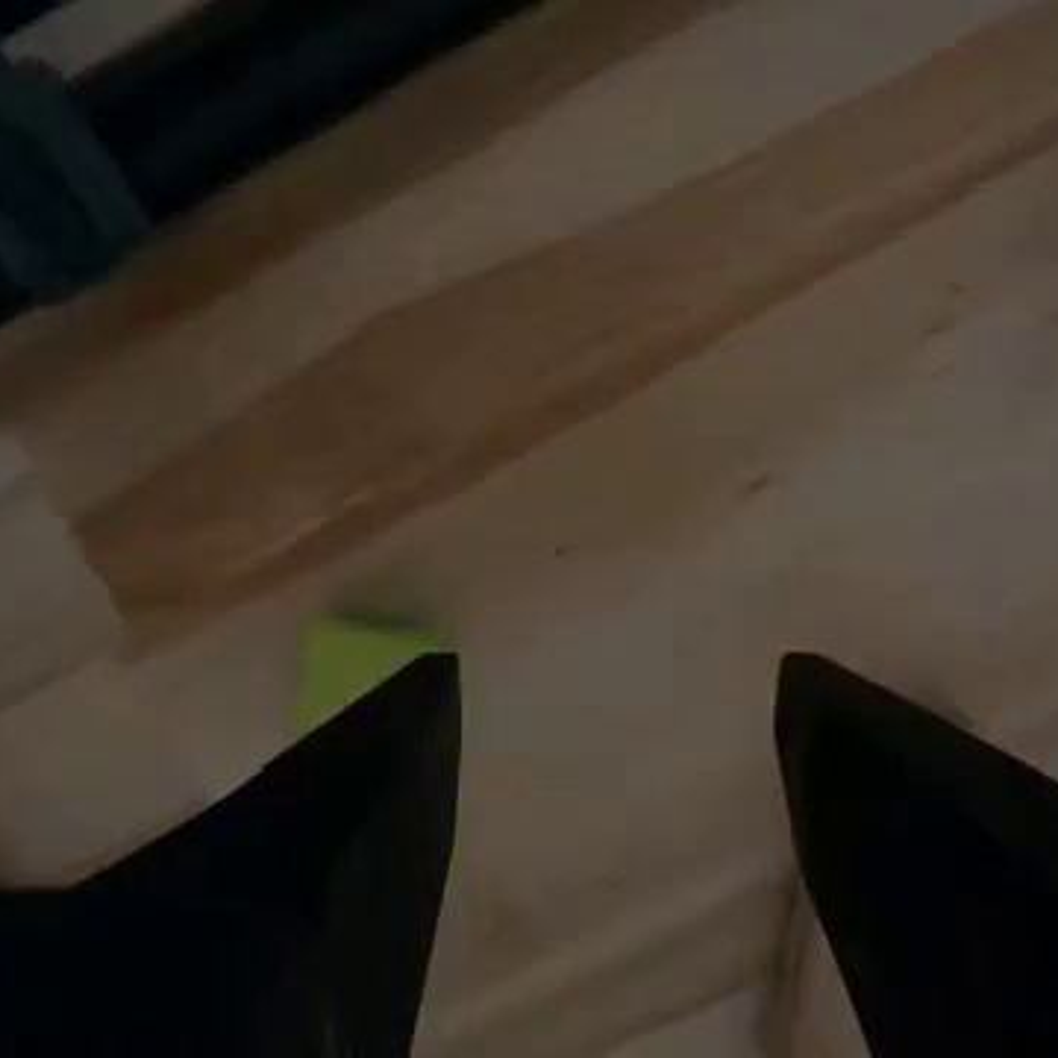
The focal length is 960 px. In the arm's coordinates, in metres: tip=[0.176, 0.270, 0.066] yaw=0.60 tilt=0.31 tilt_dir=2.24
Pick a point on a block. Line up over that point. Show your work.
Block: at (362, 656)
Where the gripper would land: (602, 622)
Gap right in the picture ≈ -0.045 m
Gap up in the picture ≈ -0.006 m
Picture right, in the arm's axes = (cos(yaw), sin(yaw)) = (cos(0.60), sin(0.60)) = (0.825, 0.565)
Picture up, in the arm's axes = (-sin(yaw), cos(yaw)) = (-0.565, 0.825)
Move = gap right × picture right + gap up × picture up = -0.045 × (0.825, 0.565) + (-0.006) × (-0.565, 0.825) = (-0.034, -0.030) m
Target = tip + move = (0.176, 0.270) + (-0.034, -0.030) = (0.142, 0.240) m
Length of the move = √((-0.034)² + (-0.030)²) = 0.045 m
Already lined up (within 0.02 m)? 0.045 ≥ 0.02, so no
